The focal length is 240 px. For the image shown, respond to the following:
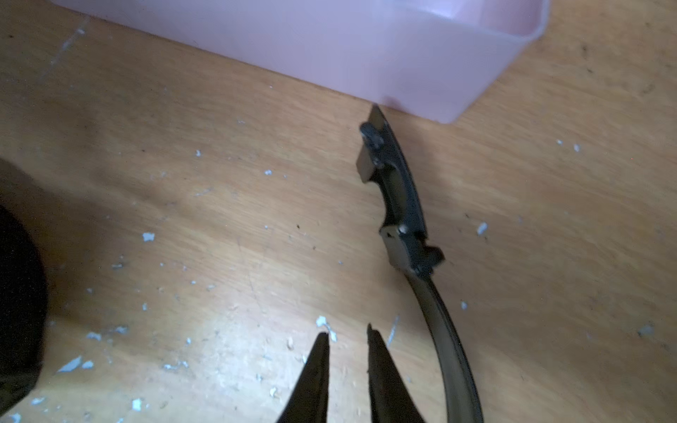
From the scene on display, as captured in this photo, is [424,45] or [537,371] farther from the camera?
[537,371]

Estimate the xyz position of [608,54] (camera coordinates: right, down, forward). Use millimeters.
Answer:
(180, -97, 158)

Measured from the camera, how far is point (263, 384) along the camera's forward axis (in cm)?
14.0

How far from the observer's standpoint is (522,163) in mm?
151

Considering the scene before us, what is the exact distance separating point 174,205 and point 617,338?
0.281 m

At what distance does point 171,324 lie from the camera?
14.3 cm

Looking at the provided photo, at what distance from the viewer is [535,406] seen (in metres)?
0.138

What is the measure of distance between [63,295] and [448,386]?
0.778 feet

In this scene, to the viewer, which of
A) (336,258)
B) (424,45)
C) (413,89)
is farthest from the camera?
(336,258)

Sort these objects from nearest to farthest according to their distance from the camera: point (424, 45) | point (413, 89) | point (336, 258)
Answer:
point (424, 45) < point (413, 89) < point (336, 258)

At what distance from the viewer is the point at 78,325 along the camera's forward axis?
5.65 inches

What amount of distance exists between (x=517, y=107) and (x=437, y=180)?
0.231ft

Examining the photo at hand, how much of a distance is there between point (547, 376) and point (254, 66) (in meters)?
0.255

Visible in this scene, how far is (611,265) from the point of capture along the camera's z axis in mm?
145

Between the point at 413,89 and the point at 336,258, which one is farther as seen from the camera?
the point at 336,258

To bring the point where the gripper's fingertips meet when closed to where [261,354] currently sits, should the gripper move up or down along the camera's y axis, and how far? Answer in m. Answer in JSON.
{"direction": "down", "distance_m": 0.030}

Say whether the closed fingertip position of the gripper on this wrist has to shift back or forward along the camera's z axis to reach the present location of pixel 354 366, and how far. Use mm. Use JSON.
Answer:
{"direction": "forward", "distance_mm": 45}

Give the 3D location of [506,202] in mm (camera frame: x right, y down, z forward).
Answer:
(105, -5, 149)

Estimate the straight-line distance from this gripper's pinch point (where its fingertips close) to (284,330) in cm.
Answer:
6.0

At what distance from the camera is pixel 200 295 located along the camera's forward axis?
5.69 inches

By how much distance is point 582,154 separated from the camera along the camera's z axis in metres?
0.152

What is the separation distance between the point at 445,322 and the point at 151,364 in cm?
17.4

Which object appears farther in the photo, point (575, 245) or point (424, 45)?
point (575, 245)

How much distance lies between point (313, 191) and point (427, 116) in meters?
0.083

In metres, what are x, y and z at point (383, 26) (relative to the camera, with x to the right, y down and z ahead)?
(0.017, -0.068, 0.094)

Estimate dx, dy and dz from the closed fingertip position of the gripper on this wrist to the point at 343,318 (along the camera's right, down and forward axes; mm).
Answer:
(2, 10, 47)

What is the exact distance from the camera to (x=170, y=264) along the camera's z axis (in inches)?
5.77
